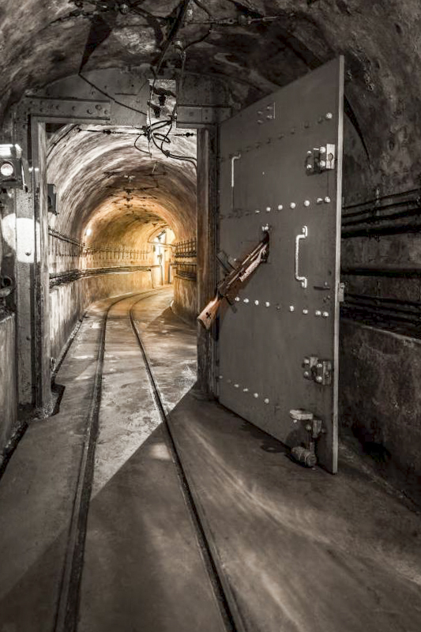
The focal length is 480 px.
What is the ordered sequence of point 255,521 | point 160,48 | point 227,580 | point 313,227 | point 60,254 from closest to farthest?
point 227,580
point 255,521
point 313,227
point 160,48
point 60,254

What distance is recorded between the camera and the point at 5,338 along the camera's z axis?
524 centimetres

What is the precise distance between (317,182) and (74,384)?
495cm

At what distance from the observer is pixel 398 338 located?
12.9 ft

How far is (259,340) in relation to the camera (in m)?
5.21

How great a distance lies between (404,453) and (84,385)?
493 cm

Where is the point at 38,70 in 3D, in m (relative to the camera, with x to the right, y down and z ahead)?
(-1.87, -2.66, 5.24)

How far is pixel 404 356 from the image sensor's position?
386cm

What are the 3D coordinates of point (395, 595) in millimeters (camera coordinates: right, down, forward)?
(1035, 1563, 2701)

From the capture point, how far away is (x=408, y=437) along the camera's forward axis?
3.81m

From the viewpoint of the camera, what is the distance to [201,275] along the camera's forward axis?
21.8 feet

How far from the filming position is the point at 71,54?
526cm

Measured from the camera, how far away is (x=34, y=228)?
5812 mm

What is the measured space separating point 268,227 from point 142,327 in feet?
30.8

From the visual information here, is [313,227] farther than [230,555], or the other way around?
[313,227]

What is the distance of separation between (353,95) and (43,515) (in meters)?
4.43

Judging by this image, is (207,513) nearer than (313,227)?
Yes

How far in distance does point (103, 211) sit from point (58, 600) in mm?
17189

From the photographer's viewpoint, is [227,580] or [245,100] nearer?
[227,580]

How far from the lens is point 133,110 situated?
20.2ft

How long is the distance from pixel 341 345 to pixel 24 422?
12.3ft

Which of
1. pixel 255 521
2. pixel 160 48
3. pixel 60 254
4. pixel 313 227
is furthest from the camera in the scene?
pixel 60 254

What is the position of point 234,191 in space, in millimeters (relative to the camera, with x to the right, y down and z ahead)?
(287, -1460, 5664)
